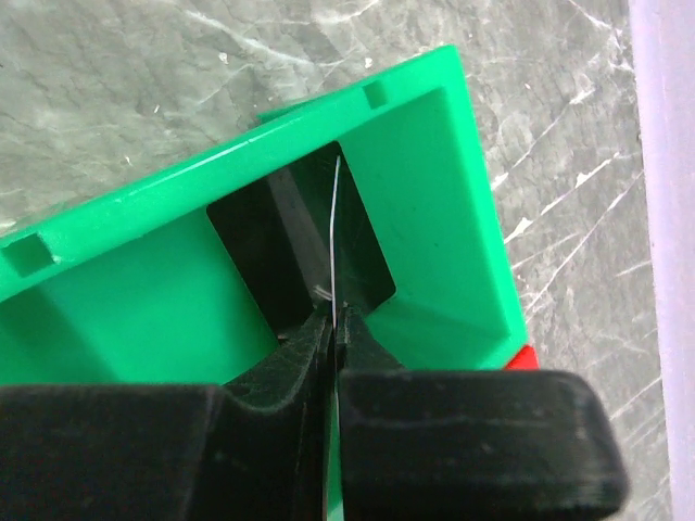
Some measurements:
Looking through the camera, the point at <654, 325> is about 430 millimeters away.
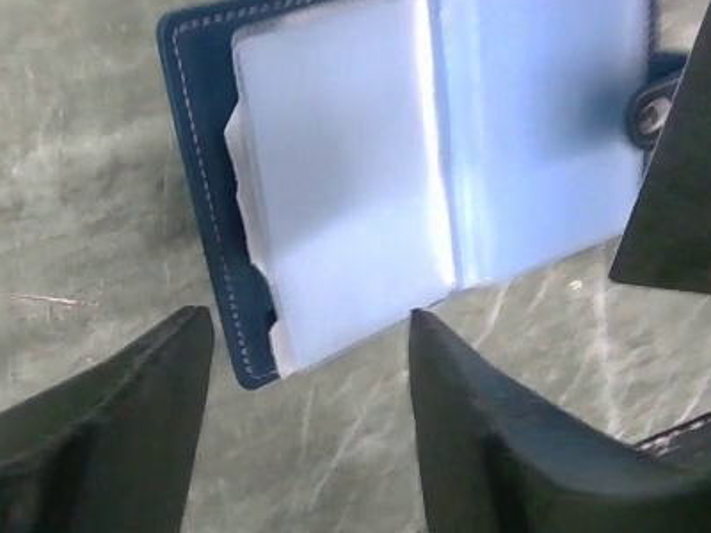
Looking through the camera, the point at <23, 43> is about 149 millimeters away.
